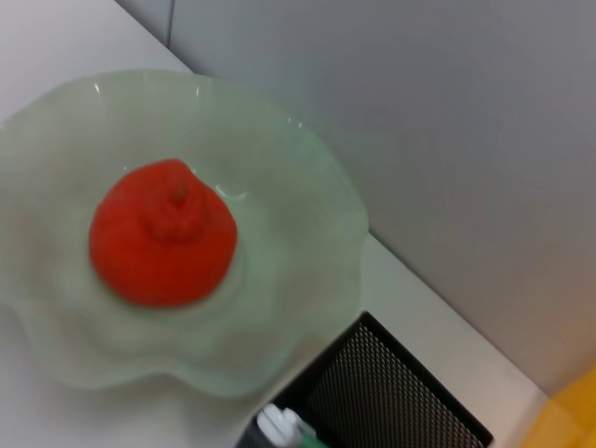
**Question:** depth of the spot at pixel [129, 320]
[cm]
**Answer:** 33.3

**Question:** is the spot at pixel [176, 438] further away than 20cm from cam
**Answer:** yes

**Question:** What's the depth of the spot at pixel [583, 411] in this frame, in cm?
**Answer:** 29.4

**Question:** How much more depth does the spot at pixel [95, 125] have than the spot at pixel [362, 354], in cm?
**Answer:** 10.3

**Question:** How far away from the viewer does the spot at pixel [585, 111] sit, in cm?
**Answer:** 28.2

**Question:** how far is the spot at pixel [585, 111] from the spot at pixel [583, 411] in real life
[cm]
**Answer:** 14.8

